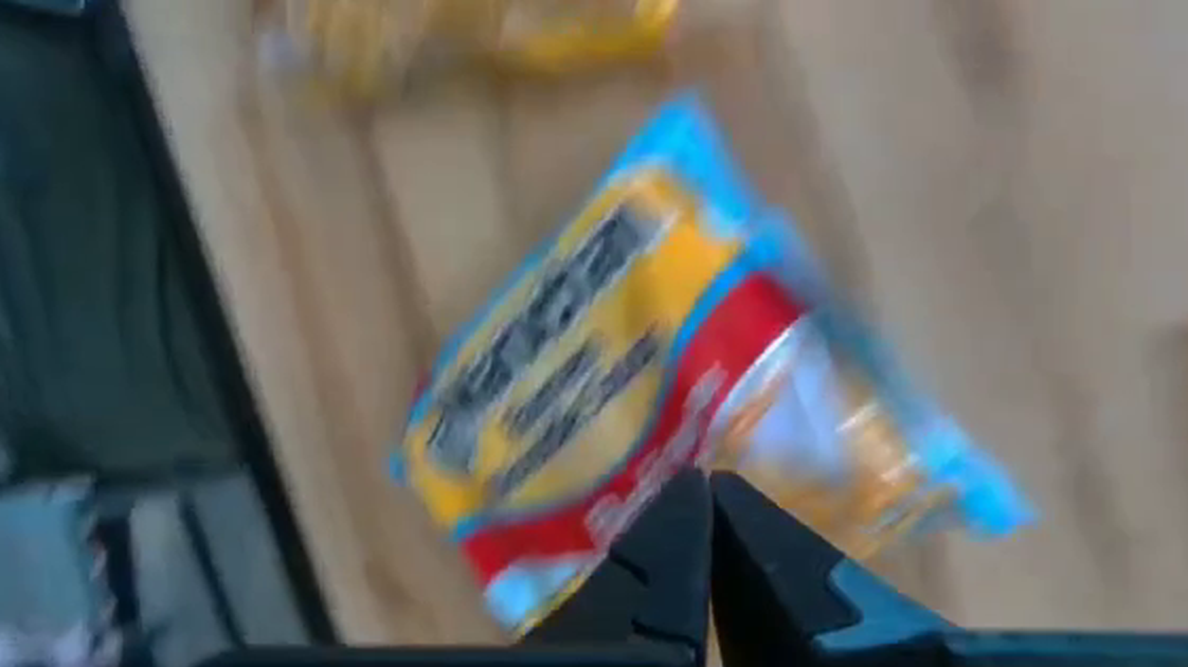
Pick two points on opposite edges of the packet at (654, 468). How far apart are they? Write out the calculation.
Physical size ≈ 12.6 cm
Edges: (488, 604), (851, 308)
Size in the image = √((851 − 488)² + (604 − 308)²) = 468 px
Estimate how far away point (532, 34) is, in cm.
16.5
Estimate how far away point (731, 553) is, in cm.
8.0
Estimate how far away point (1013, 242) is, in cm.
15.4
